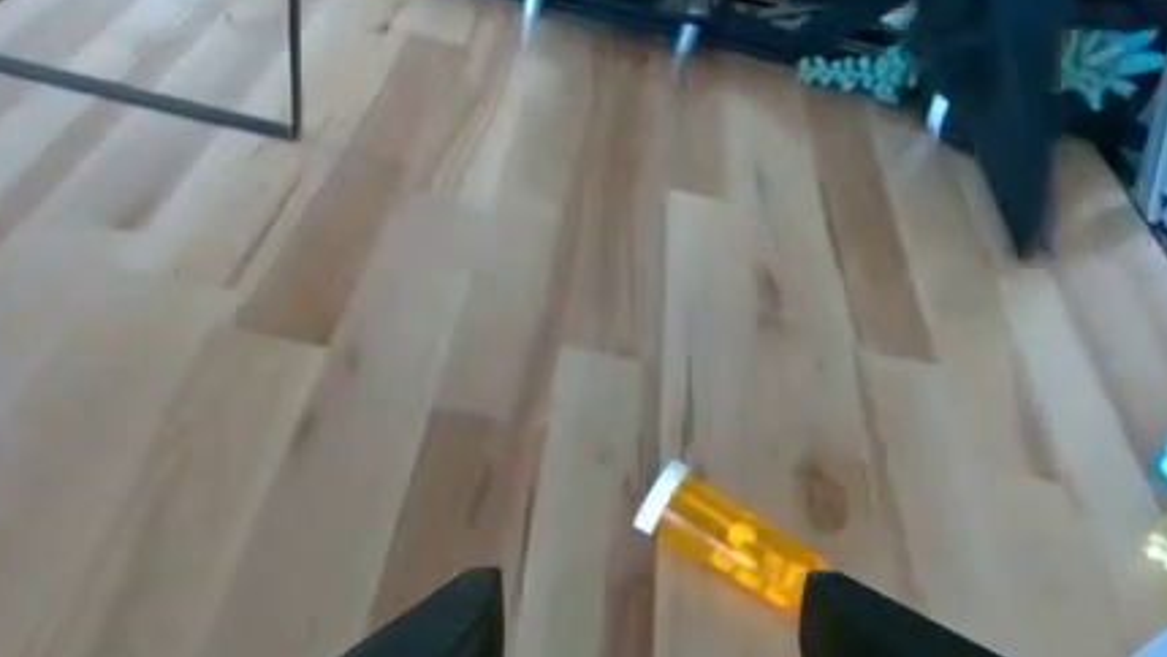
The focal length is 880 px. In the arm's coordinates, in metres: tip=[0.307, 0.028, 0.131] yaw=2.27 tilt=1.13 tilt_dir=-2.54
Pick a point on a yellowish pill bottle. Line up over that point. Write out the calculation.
Yellowish pill bottle: at (696, 519)
Spot straight below the gripper: below the picture
Gap right in the picture ≈ 0.052 m
Gap up in the picture ≈ 0.135 m
Picture right, in the arm's axes = (cos(yaw), sin(yaw)) = (cos(2.27), sin(2.27)) = (-0.644, 0.765)
Picture up, in the arm's axes = (-sin(yaw), cos(yaw)) = (-0.765, -0.644)
Move = gap right × picture right + gap up × picture up = 0.052 × (-0.644, 0.765) + 0.135 × (-0.765, -0.644) = (-0.137, -0.047) m
New position = tip + move = (0.307, 0.028) + (-0.137, -0.047) = (0.170, -0.019) m
Distance to move = √((-0.137)² + (-0.047)²) = 0.145 m
Lined up to begin with (within 0.02 m)? 0.145 ≥ 0.02, so no
